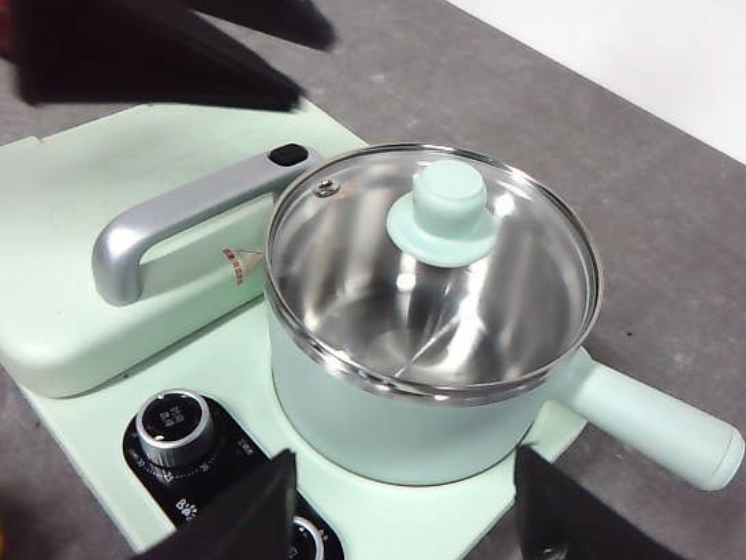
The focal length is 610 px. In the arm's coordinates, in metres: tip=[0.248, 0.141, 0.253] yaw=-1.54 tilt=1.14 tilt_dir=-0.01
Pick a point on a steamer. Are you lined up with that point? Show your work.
Steamer: pixel (407, 432)
Going straight down, the gripper lands: below the picture
Offset right in the picture ≈ 0.012 m
Offset up in the picture ≈ 0.086 m
Picture right, in the arm's axes = (cos(yaw), sin(yaw)) = (cos(-1.54), sin(-1.54)) = (0.031, -1.000)
Picture up, in the arm's axes = (-sin(yaw), cos(yaw)) = (1.000, 0.031)
Move = offset right × picture right + offset up × picture up = 0.012 × (0.031, -1.000) + 0.086 × (1.000, 0.031) = (0.086, -0.009) m
New position = tip + move = (0.248, 0.141) + (0.086, -0.009) = (0.334, 0.132) m
Length of the move = √(0.086² + (-0.009)²) = 0.086 m
Lined up (within 0.02 m)? 0.086 ≥ 0.02, so no
